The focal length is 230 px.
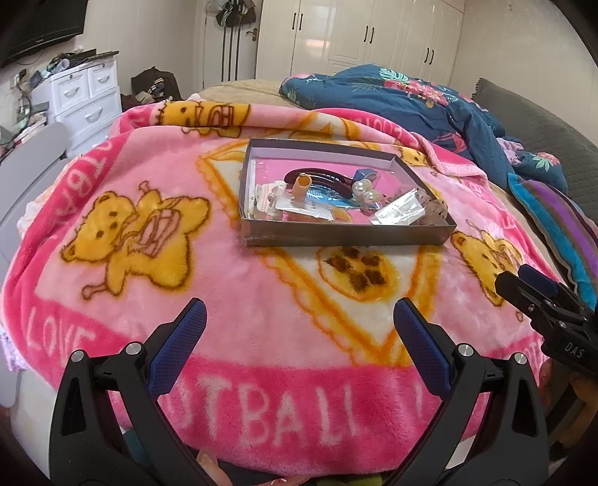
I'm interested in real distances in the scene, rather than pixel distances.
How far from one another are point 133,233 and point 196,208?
0.093 metres

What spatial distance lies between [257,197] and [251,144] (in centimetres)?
16.9

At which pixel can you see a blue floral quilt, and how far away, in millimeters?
(429, 100), 538 millimeters

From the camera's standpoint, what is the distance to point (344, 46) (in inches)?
73.29

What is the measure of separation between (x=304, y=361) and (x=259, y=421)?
0.206 feet

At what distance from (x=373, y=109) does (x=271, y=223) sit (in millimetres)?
559

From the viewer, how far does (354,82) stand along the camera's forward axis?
63.0 cm

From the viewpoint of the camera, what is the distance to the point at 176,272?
0.203m

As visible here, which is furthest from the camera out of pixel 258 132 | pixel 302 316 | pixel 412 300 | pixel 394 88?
pixel 394 88

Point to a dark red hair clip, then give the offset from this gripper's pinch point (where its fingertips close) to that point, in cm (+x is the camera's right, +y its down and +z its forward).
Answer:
(318,177), offset (3.0, -12.7, 21.0)

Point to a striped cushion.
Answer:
[552, 221]

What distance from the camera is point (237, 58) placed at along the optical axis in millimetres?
2336

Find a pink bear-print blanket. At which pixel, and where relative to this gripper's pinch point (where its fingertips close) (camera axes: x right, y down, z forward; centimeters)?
(261,299), offset (-3.4, 2.1, 7.5)

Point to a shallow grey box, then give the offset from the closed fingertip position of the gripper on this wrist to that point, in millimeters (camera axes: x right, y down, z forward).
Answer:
(347,235), offset (56, -38, 129)

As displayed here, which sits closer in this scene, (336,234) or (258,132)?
(336,234)

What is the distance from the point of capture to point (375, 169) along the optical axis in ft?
1.469

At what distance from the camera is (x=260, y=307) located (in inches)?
7.88

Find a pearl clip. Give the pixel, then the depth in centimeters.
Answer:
(364, 192), 32.2 centimeters

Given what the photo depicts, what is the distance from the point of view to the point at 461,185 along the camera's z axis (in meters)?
0.463

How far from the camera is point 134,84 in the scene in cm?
130.1

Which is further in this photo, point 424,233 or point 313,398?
point 424,233

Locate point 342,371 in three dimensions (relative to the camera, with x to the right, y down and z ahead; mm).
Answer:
(37, 110, 167)

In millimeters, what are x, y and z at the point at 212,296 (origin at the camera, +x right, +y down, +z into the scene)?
(-80, 54, 198)
